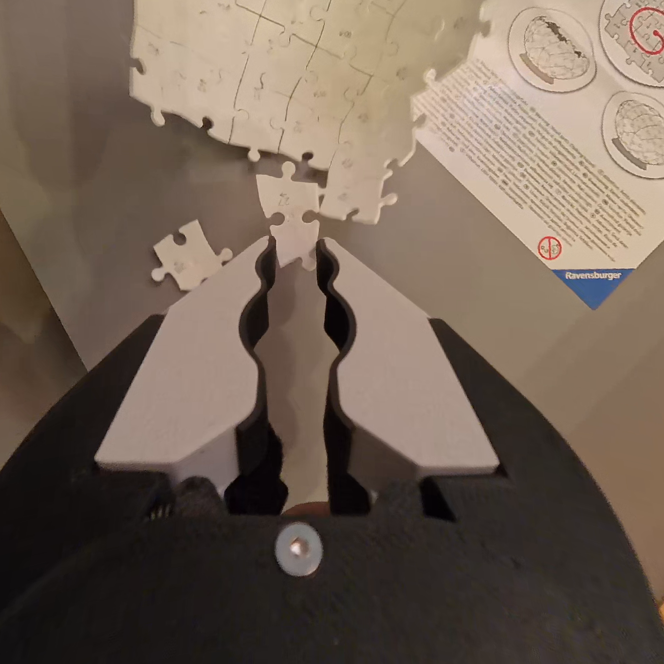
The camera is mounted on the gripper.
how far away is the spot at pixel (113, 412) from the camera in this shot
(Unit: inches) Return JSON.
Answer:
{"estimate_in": 2.8}
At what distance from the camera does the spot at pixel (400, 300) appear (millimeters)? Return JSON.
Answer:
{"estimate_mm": 103}
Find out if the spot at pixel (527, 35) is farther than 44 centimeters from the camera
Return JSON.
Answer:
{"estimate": false}
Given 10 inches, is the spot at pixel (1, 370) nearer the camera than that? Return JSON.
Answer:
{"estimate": true}
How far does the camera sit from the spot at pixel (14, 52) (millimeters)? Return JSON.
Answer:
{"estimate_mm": 153}
